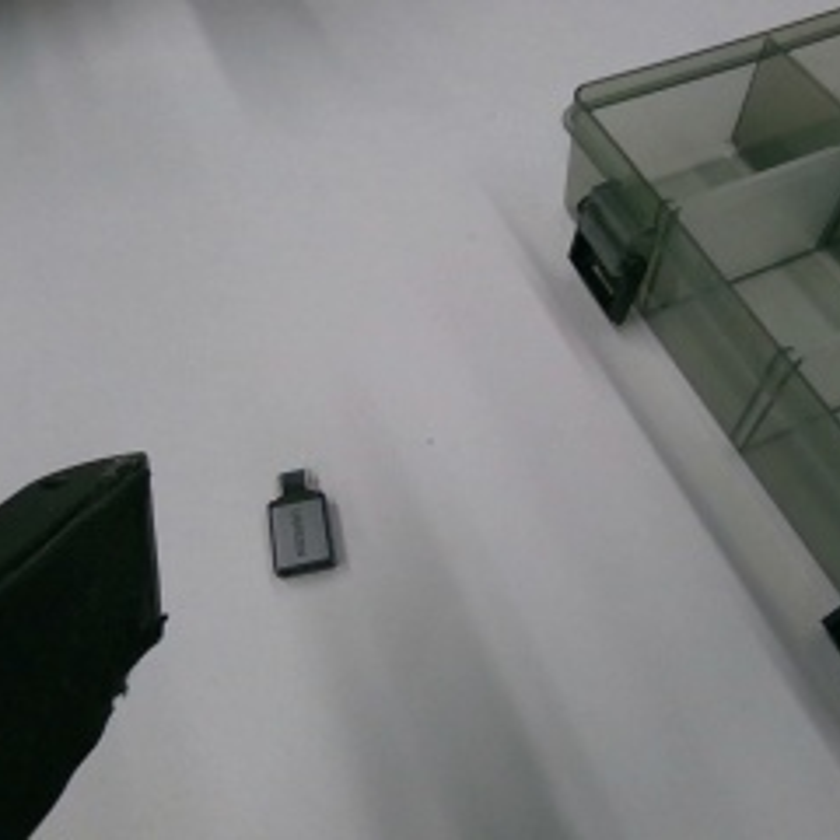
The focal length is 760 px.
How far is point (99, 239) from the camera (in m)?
0.244
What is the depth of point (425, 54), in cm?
28.9
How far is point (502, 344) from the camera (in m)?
0.217
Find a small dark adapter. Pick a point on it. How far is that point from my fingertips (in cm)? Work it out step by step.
Where the fingertips would meet: pixel (510, 464), depth ≈ 11.2 cm
Small dark adapter: pixel (306, 554), depth ≈ 18.0 cm
Ahead = object depth - fingertip depth = 18.0 - 11.2 = 6.8 cm
Right of the fingertips ≈ -4.3 cm
Down from the fingertips ≈ 2.5 cm
Straight-line distance = √(ahead² + right² + down²) = √(6.8² + (-4.3)² + 2.5²) = 8.4 cm
